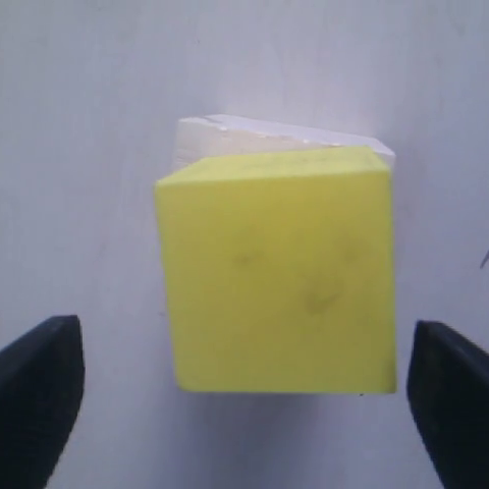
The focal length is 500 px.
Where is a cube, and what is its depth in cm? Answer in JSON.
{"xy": [276, 239], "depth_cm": 12.3}
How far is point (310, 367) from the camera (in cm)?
13.0
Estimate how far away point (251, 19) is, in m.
0.245
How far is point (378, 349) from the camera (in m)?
0.127
